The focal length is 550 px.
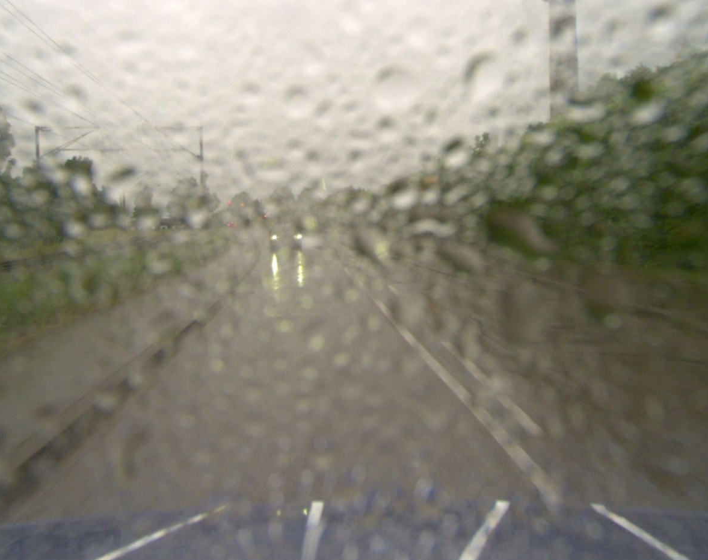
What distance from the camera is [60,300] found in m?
7.88

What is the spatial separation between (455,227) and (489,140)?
20.4 feet

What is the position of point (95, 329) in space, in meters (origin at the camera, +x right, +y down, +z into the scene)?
(-3.83, 0.72, 7.93)

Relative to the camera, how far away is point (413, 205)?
36706 millimetres

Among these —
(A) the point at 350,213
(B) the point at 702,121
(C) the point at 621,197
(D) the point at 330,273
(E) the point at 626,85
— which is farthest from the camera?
(A) the point at 350,213

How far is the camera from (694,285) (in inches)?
406

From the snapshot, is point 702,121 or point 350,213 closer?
point 702,121

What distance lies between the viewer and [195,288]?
12630mm

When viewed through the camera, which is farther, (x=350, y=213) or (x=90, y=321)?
(x=350, y=213)

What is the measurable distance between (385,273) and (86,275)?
9.15m

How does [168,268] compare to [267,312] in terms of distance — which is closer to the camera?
[267,312]

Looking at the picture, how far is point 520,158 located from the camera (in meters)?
17.8

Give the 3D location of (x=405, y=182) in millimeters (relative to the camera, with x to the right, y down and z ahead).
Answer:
(3431, -6967, 38243)

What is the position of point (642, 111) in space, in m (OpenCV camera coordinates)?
(5.97, -3.55, 11.56)

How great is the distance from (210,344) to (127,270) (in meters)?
4.70

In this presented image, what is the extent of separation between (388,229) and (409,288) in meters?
35.6

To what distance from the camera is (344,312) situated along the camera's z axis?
33.0 feet

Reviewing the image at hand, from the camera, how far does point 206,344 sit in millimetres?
7674

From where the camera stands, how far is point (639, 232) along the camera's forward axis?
12206 mm

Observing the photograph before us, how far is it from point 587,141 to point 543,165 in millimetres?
2879

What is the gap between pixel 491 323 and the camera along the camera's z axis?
868 centimetres

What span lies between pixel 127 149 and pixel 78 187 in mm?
30075

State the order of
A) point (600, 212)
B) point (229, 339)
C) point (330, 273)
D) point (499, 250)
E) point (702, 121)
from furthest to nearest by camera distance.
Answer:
point (499, 250)
point (330, 273)
point (600, 212)
point (702, 121)
point (229, 339)
